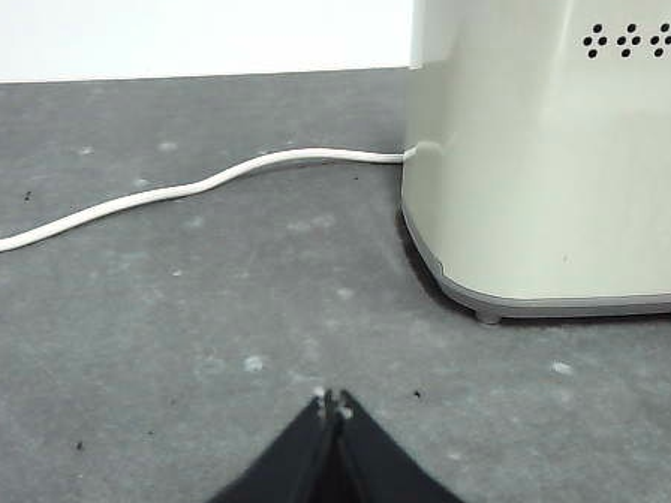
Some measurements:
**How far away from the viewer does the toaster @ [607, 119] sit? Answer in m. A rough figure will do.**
Around 0.28 m

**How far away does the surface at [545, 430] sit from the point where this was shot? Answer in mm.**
Around 286 mm

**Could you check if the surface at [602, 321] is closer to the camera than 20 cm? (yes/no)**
No

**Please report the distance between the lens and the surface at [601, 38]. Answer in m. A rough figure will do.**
Around 0.26 m

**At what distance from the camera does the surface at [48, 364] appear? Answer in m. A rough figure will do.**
Around 0.32 m

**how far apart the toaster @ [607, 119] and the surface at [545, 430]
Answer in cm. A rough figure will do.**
Around 13 cm

